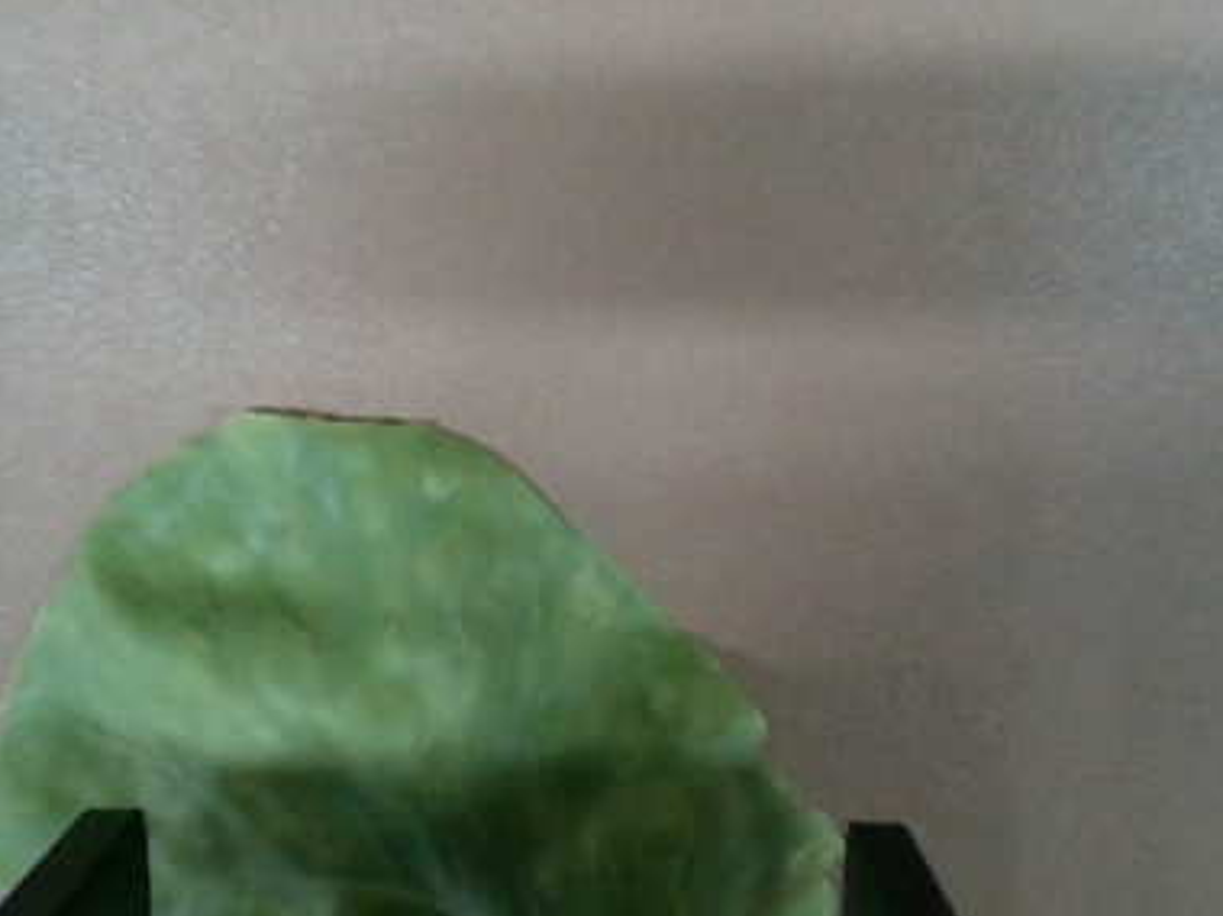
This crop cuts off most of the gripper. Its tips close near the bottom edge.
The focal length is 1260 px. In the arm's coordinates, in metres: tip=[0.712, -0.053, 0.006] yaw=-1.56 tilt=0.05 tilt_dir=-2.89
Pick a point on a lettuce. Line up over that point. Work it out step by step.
Lettuce: pixel (411, 804)
Spot straight below the gripper: (496, 886)
Error right in the picture ~ -0.011 m
Error up in the picture ~ 0.014 m
Picture right, in the arm's axes = (cos(yaw), sin(yaw)) = (cos(-1.56), sin(-1.56)) = (0.011, -1.000)
Picture up, in the arm's axes = (-sin(yaw), cos(yaw)) = (1.000, 0.011)
Move = error right * picture right + error up * picture up = -0.011 * (0.011, -1.000) + 0.014 * (1.000, 0.011) = (0.014, 0.011) m
Target = tip + move = (0.712, -0.053) + (0.014, 0.011) = (0.726, -0.042) m
Distance to move = sqrt(0.014**2 + 0.011**2) = 0.018 m
Already lined up (within 0.02 m)? 0.018 < 0.02, so yes
